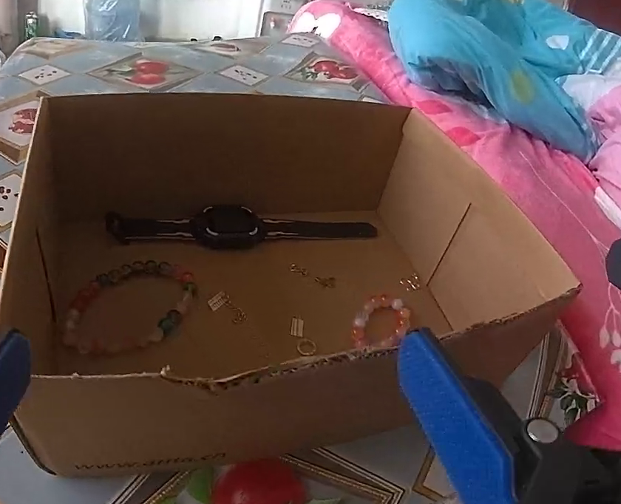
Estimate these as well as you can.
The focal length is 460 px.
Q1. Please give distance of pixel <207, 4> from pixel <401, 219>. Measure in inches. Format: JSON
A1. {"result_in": 81.3}

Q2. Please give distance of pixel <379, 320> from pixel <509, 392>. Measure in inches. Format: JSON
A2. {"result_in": 4.9}

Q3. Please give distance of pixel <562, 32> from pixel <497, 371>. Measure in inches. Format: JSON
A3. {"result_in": 31.7}

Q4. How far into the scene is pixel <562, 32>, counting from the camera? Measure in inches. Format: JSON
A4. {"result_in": 29.5}

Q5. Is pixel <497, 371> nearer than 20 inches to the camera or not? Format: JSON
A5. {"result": true}

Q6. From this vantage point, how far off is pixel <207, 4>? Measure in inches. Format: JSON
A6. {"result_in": 78.4}

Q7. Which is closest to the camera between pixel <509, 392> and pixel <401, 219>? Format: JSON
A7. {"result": "pixel <509, 392>"}

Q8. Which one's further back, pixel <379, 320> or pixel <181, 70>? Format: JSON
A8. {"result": "pixel <181, 70>"}

